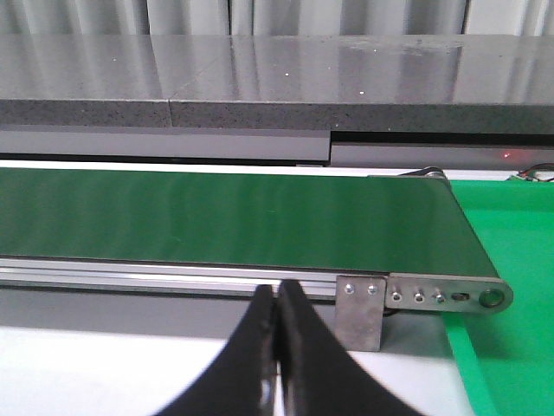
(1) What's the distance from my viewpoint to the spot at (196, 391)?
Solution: ~6.8 cm
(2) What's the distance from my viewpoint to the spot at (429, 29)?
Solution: ~104.2 cm
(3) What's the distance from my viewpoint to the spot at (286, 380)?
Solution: ~9.3 cm
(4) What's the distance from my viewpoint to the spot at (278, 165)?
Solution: ~61.2 cm
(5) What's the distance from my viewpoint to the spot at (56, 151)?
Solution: ~64.0 cm
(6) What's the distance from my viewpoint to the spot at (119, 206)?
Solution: ~37.8 cm
